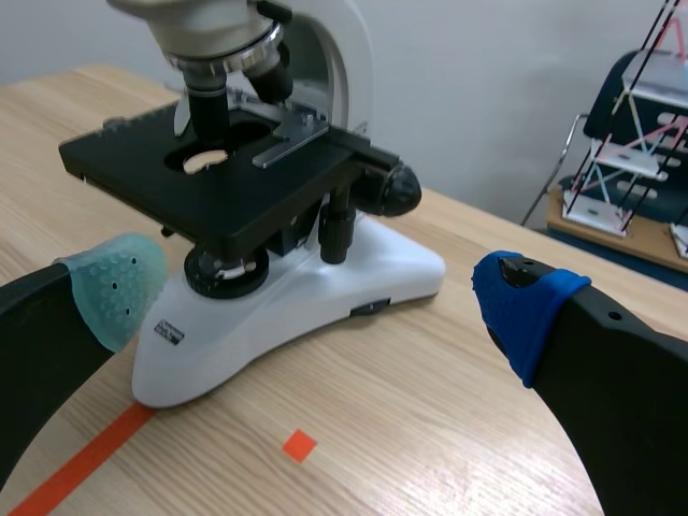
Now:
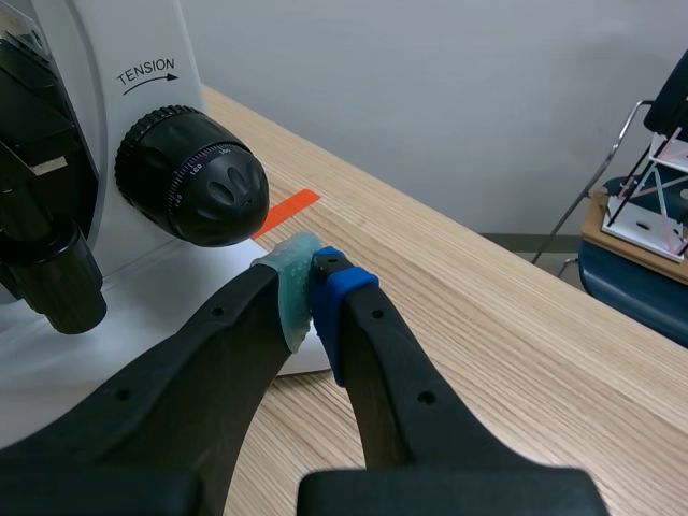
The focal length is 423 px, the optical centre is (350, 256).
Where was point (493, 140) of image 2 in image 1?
[465, 152]
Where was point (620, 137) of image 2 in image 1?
[567, 143]
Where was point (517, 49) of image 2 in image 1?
[480, 78]
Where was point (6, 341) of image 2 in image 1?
[285, 278]
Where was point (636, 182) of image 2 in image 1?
[584, 178]
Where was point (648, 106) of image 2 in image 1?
[585, 118]
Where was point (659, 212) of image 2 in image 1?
[603, 200]
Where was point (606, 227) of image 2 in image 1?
[566, 215]
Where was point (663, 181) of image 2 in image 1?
[604, 175]
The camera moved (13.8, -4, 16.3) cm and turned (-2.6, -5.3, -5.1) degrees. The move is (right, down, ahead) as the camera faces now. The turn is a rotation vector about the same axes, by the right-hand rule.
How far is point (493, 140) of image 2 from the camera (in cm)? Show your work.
Same point in image 1: (465, 152)
Lens distortion: small
With the camera's turn undone = (465, 152) rotated by (2.6, 5.3, 5.1) degrees = (520, 141)
Parallax in x = 520 - 493 = 27 px
Pixels from centre = 520 - 350 = 170 px
Depth = (focal length * move right - pixels from centre * move ahead) / parallax = (423 * 13.8 - 170 * 16.3) / 27 = (5837.4 - 2771) / 27 = 3066.4 / 27 = 113.6 cm
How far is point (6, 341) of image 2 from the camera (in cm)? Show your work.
Same point in image 1: (285, 278)
Lens distortion: small
With the camera's turn undone = (285, 278) rotated by (2.6, 5.3, 5.1) degrees = (324, 255)
Parallax in x = 324 - 6 = 318 px
Pixels from centre = 324 - 350 = -26 px
Depth = (focal length * move right - pixels from centre * move ahead) / parallax = (423 * 13.8 - (-26) * 16.3) / 318 = (5837.4 - (-423.8)) / 318 = 6261.2 / 318 = 19.7 cm
